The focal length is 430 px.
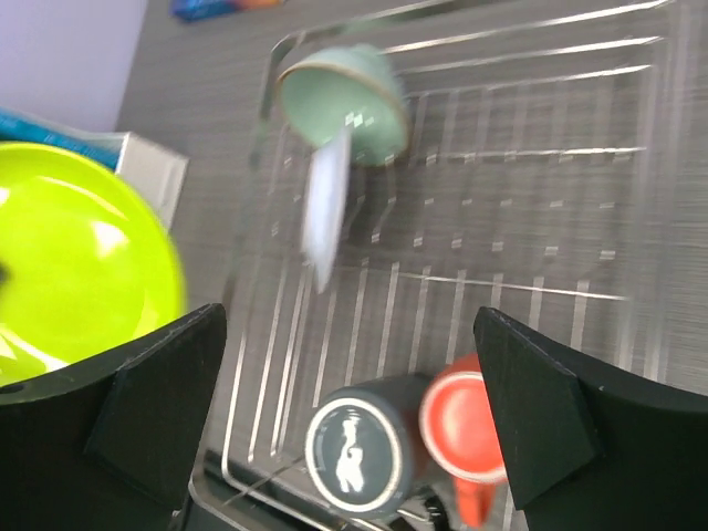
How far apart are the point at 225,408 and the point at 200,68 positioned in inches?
18.44

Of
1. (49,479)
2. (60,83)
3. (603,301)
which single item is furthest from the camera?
(60,83)

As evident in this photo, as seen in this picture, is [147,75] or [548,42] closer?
[548,42]

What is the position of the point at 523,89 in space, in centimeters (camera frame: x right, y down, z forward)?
(14.7, -15.4, 37.7)

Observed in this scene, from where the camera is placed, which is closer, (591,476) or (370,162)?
(591,476)

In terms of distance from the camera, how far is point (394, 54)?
0.45 metres

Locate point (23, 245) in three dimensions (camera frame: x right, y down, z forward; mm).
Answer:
(-190, -11, 245)

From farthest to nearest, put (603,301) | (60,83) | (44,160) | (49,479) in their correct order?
(60,83)
(603,301)
(44,160)
(49,479)

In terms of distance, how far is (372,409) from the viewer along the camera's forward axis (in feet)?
0.91

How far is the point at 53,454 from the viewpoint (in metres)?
0.07

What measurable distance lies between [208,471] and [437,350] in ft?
0.99

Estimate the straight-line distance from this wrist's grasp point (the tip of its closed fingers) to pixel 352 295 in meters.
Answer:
0.28

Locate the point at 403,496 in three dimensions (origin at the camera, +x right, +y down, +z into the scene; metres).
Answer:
(0.029, 0.141, 0.262)

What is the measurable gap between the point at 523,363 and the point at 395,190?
0.33 m

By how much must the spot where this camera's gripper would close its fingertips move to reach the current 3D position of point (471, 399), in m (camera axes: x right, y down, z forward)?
(0.065, 0.055, 0.083)

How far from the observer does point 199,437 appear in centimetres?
12.7

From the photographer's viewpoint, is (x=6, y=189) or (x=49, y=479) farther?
(x=6, y=189)

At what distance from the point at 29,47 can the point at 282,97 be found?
0.51 meters

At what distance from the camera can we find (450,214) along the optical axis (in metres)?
0.39

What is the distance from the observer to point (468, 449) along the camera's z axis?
0.23 m

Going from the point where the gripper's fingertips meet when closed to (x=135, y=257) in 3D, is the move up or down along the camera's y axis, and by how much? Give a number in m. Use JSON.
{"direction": "up", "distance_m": 0.022}

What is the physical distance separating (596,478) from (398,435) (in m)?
0.20

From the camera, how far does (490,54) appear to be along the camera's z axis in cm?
39.9

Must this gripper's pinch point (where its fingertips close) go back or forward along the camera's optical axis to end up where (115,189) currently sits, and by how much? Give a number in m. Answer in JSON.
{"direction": "forward", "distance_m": 0.073}

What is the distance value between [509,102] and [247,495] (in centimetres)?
46.6

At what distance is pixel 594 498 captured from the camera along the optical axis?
0.250 feet

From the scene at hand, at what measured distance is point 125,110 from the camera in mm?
701
